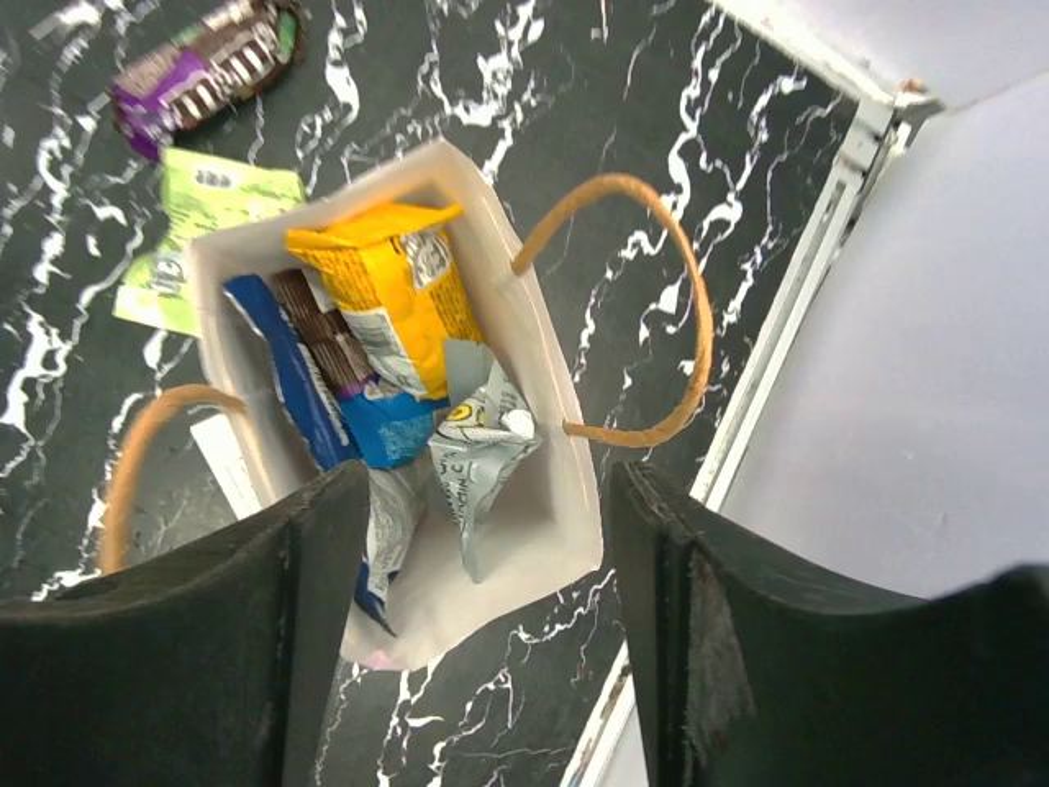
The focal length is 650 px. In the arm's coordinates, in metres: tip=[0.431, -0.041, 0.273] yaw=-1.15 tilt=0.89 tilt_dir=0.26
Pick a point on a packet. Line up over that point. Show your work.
Packet: pixel (485, 435)
Going straight down, the gripper lands at: (446, 441)
Offset right in the image ≈ 0.013 m
Offset up in the image ≈ 0.003 m
Image right, in the arm's axes = (cos(yaw), sin(yaw)) = (cos(-1.15), sin(-1.15)) = (0.408, -0.913)
Image up, in the arm's axes = (-sin(yaw), cos(yaw)) = (0.913, 0.408)
Move = offset right × image right + offset up × image up = 0.013 × (0.408, -0.913) + 0.003 × (0.913, 0.408) = (0.008, -0.011) m
Target = tip + move = (0.431, -0.041) + (0.008, -0.011) = (0.439, -0.052) m
Length of the move = √(0.008² + (-0.011)²) = 0.014 m
Lined up to begin with (within 0.02 m)? 0.014 < 0.02, so yes
